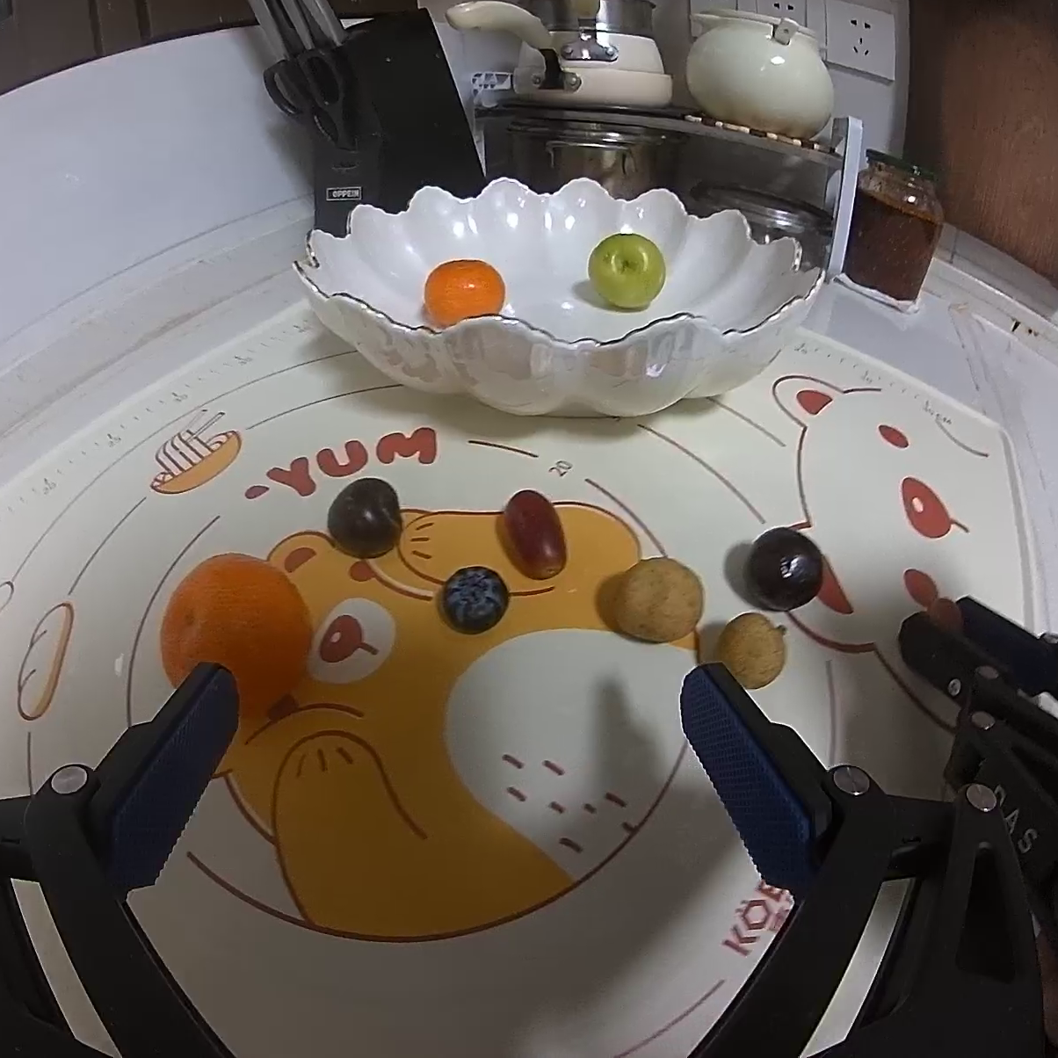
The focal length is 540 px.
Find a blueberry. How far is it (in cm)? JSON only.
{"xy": [474, 599], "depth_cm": 16.3}
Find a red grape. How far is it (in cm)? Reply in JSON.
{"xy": [537, 532], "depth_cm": 17.8}
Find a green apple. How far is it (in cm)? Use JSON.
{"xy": [627, 269], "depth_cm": 29.5}
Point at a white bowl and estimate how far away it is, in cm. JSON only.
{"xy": [558, 354], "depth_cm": 17.5}
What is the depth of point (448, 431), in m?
0.247
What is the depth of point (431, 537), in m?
0.201
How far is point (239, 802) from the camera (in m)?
0.131
